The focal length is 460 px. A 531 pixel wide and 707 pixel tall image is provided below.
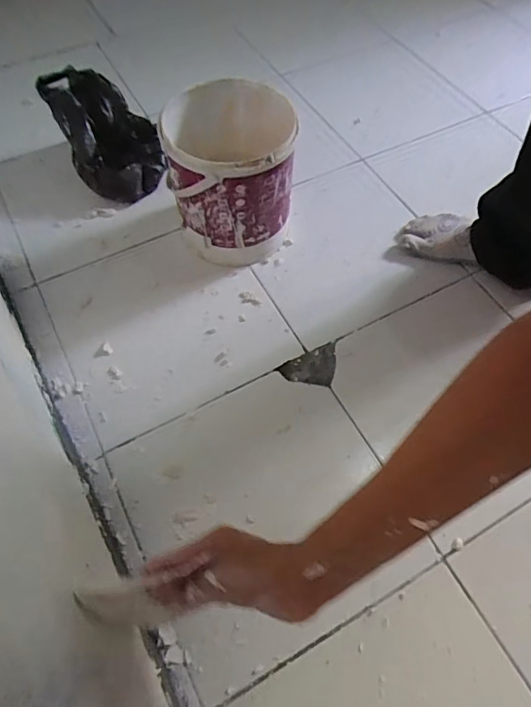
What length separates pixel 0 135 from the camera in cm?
92.3

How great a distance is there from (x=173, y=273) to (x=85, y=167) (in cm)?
23.7

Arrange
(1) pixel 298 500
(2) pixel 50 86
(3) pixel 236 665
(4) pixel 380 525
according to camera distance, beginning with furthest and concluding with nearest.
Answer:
(2) pixel 50 86 → (1) pixel 298 500 → (3) pixel 236 665 → (4) pixel 380 525

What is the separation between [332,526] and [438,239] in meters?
0.548

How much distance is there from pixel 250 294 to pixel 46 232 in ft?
1.202

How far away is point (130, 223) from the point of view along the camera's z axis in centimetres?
77.4

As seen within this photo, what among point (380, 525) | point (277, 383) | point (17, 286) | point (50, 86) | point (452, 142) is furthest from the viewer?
point (452, 142)

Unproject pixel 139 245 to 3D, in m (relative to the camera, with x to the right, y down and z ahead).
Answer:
(-0.206, -0.176, 0.750)

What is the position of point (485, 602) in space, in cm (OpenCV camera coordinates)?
(24.2, 27.5, 50.5)

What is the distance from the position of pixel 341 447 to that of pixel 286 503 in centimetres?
9.8

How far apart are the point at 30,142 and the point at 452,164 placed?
2.729 feet

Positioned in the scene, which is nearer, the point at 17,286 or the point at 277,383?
the point at 277,383

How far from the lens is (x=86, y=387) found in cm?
62.4

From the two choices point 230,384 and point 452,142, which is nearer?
point 230,384

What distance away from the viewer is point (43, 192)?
0.784m

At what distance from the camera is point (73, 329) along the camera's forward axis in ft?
2.181

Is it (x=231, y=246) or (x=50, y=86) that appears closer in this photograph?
(x=231, y=246)

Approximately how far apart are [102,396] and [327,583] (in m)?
0.407

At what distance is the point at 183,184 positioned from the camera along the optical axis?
607 mm

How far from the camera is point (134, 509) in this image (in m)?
0.549

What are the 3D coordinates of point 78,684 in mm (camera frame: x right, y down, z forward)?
(-109, 192, 267)

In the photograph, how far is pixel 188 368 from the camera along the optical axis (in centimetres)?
63.8

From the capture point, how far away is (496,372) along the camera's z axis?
11.10 inches
